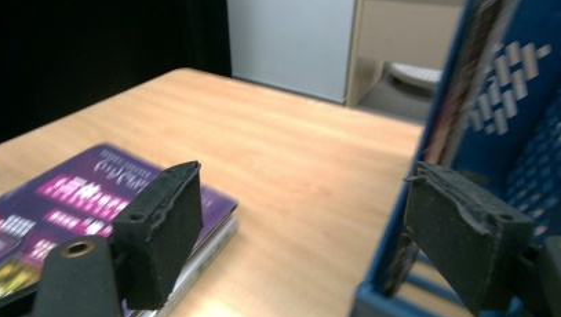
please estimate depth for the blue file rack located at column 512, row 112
The depth is 11 in.
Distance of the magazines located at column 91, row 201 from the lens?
Depth: 10 in.
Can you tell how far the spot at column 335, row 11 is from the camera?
Approximately 54 in.
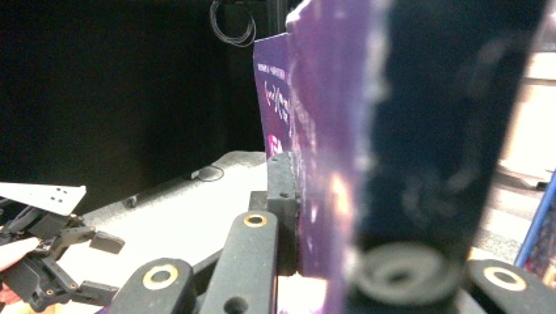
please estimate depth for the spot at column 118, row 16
The depth is 44 in.
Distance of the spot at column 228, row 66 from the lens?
Depth: 60 in.
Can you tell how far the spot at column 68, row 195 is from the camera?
Approximately 12 in.
